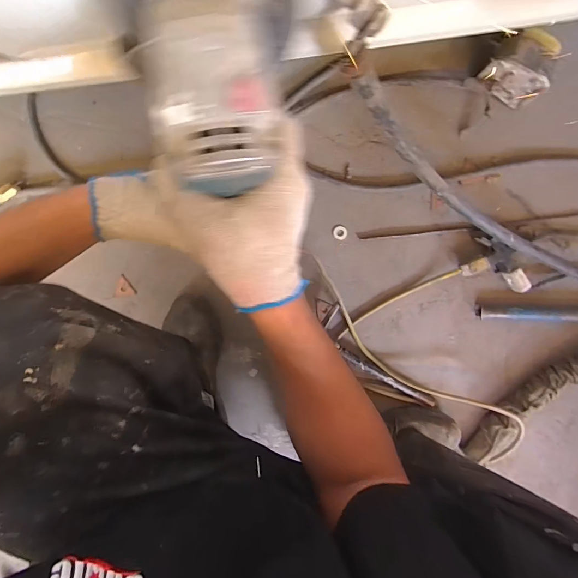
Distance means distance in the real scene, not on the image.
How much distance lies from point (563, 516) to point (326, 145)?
52.1cm

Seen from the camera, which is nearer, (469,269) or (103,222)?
(103,222)

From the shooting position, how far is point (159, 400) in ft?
0.955

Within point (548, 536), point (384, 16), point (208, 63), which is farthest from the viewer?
point (548, 536)

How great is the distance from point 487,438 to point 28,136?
93.9 cm

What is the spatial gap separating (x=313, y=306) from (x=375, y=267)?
0.127 meters

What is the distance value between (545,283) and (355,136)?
0.407 meters

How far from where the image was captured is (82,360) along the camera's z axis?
0.228 meters

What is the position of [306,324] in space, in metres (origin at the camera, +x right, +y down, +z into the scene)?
(0.012, 0.024, 0.261)

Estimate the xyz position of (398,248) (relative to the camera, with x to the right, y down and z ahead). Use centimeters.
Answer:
(18.5, -7.4, 59.2)

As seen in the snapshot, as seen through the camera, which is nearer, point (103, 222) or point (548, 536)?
point (103, 222)

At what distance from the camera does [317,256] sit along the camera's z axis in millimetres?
603

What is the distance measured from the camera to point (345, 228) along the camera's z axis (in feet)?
1.936

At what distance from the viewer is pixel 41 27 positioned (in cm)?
21.9

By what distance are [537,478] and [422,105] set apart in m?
0.697

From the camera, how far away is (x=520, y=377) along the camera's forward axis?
0.655 metres

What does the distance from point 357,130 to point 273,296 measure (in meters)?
0.433

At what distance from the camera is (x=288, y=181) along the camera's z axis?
0.218 m

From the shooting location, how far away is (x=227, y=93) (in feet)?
0.517

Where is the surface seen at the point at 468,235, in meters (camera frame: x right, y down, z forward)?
(0.302, -0.095, 0.592)

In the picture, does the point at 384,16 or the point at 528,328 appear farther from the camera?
the point at 528,328

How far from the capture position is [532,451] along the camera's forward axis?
2.264 ft

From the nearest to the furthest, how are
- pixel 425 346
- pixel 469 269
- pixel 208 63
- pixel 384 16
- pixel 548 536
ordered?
pixel 208 63, pixel 384 16, pixel 548 536, pixel 469 269, pixel 425 346
